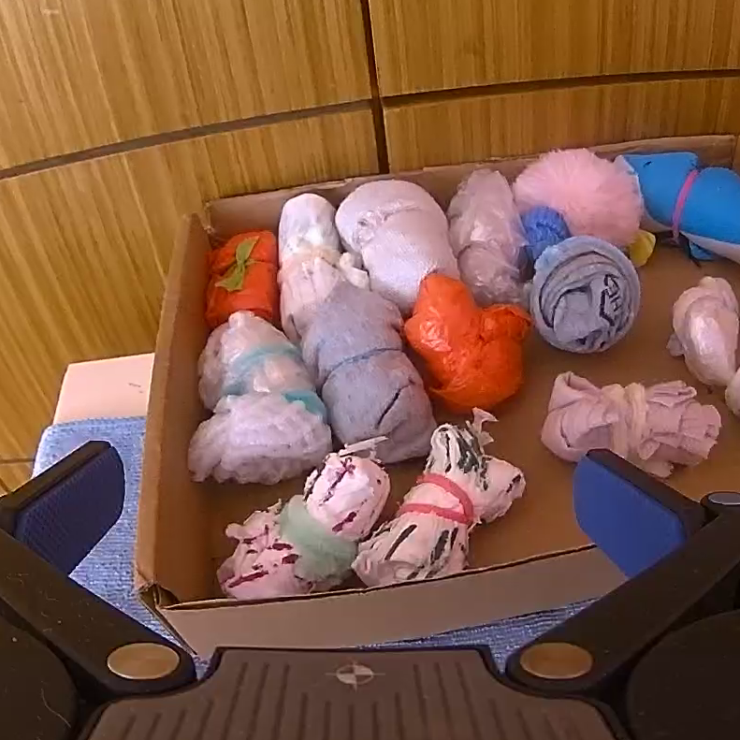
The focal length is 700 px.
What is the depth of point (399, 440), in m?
0.251
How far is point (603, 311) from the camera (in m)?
0.260
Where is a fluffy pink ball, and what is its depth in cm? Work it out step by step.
Pixel: (597, 194)
Edge pixels: (522, 171), (642, 213)
Size in the image = √((642 − 522)² + (213 − 171)²) = 127 px
Real size ≈ 6.3 cm
Depth = focal length × real size ÷ size in the image = 700 × 6.3 ÷ 127 = 34.7 cm
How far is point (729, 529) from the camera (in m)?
0.082
